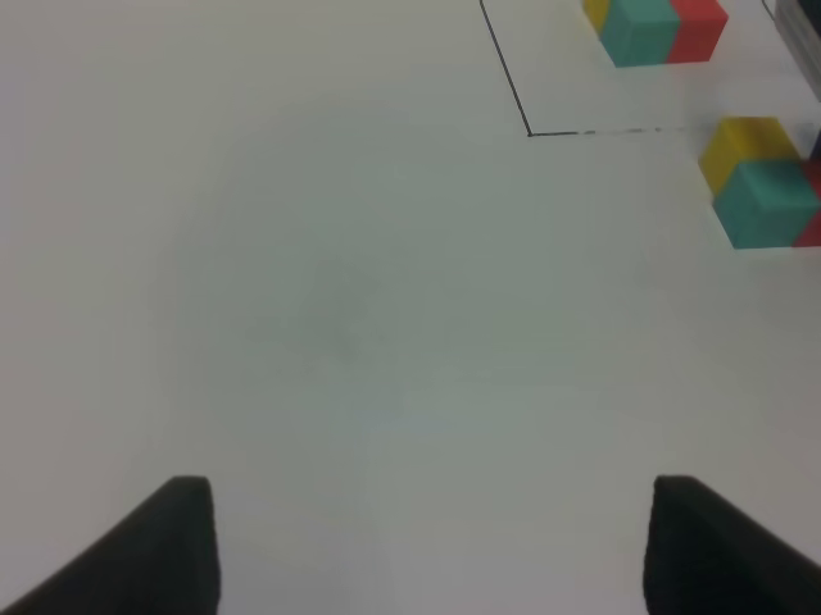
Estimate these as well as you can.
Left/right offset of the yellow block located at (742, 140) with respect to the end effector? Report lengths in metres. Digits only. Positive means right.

0.201

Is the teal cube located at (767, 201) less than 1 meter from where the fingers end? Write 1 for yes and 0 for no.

1

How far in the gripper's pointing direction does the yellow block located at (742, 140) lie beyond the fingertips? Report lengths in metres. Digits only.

0.387

